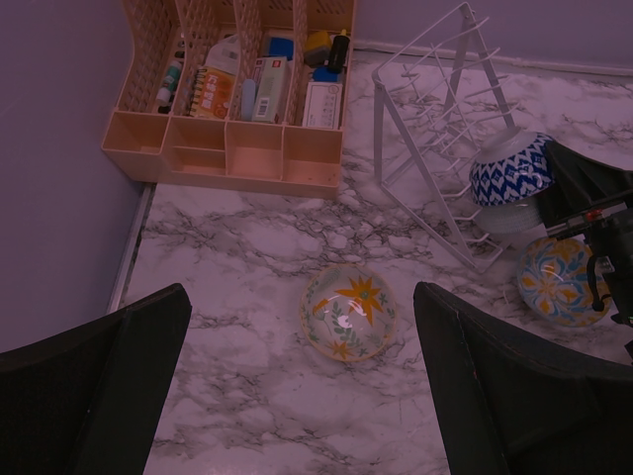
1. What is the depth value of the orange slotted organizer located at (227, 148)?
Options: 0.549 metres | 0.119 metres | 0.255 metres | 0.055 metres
0.549 metres
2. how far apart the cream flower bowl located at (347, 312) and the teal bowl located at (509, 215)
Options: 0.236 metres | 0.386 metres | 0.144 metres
0.236 metres
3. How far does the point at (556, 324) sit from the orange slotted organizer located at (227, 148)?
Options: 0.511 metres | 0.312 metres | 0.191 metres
0.511 metres
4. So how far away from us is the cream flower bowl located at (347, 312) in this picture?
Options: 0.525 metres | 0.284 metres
0.525 metres
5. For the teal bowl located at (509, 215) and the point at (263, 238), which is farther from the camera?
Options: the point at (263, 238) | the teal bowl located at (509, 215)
the point at (263, 238)
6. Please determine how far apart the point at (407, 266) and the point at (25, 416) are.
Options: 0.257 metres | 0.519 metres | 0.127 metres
0.519 metres
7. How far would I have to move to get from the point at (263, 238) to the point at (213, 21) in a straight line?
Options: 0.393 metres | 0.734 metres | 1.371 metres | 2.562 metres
0.393 metres
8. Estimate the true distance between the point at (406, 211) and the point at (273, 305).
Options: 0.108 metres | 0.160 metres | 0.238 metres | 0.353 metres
0.238 metres
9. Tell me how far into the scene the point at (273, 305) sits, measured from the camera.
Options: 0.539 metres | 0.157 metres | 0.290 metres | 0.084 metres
0.539 metres
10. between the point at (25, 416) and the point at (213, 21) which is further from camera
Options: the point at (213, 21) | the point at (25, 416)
the point at (213, 21)
